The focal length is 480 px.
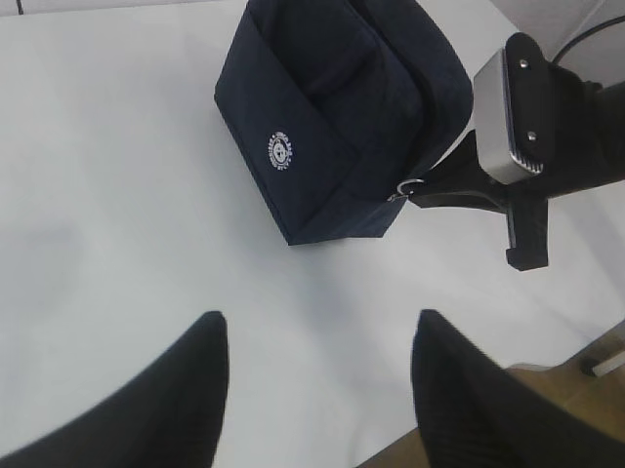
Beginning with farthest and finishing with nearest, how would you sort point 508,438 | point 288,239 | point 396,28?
1. point 288,239
2. point 396,28
3. point 508,438

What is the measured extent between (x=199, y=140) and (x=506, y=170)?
34.4cm

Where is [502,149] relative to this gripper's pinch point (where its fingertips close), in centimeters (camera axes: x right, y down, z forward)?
(9.5, -6.7, 12.7)

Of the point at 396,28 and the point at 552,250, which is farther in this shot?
the point at 552,250

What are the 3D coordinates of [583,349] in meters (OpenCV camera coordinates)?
(0.287, 0.140, 0.515)

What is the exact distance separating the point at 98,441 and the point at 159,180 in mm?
426

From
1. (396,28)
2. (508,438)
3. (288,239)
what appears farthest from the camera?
(288,239)

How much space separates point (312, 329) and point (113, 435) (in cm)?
37.3

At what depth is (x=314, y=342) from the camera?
0.427 metres

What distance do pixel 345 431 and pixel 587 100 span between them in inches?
11.75

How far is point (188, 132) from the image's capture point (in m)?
0.512

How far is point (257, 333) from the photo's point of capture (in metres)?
0.416

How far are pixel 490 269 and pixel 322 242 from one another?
0.196 meters

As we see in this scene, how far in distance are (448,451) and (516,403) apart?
0.076ft

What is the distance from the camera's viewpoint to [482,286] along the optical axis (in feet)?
1.703

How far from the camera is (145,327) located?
0.393 metres

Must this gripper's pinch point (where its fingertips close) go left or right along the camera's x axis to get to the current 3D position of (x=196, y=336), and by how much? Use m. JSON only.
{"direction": "left", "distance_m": 0.026}

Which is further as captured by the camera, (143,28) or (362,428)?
(143,28)

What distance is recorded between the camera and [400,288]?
0.484m

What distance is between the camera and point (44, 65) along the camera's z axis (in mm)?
505

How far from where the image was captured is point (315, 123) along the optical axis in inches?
14.92

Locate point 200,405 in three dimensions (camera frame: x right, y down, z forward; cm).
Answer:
(-2.1, 3.6, 9.3)

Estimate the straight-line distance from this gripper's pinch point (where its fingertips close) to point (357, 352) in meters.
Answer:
0.328

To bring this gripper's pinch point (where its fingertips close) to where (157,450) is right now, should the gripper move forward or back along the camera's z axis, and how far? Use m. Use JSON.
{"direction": "back", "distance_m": 0.052}

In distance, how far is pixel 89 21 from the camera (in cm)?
55.6

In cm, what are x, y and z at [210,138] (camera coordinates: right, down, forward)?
(-10.9, -8.5, 51.5)

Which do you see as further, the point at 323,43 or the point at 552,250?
the point at 552,250
